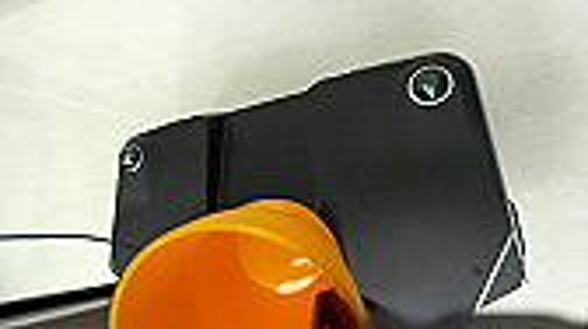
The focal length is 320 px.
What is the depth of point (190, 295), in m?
0.142
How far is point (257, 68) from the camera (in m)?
0.868
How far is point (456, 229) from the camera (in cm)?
37.5
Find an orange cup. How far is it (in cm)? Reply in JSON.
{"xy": [236, 271], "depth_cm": 16.2}
